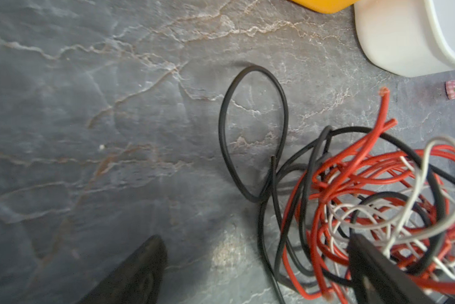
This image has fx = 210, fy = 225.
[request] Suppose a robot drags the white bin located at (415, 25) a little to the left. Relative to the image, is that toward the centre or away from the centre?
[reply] toward the centre
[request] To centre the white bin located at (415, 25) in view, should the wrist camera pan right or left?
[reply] right
